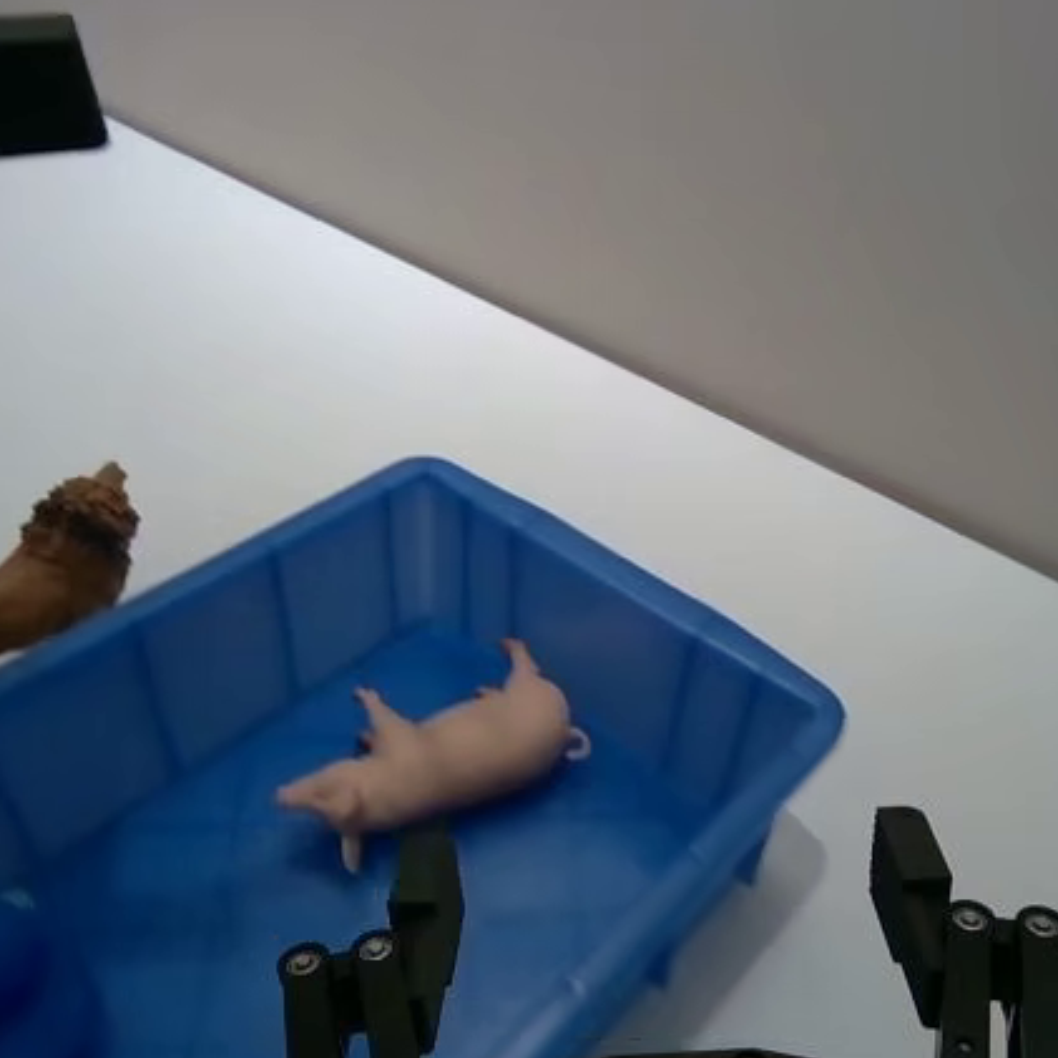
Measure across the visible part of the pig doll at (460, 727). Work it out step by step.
Physical span ≈ 8.6 cm
Edges: (302, 808), (549, 683)
Span in the image = sqrt((549 - 302)^2 + (808 - 683)^2) = 277 px
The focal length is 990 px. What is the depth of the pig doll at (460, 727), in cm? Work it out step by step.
Depth = focal length * physical span / span in the image = 990 * 8.6 / 277 = 30.7 cm
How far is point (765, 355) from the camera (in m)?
0.506
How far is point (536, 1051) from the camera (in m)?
0.205
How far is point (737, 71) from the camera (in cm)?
44.6
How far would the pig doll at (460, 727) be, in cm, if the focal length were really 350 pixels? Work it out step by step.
Depth = focal length * physical span / span in the image = 350 * 8.6 / 277 = 10.9 cm
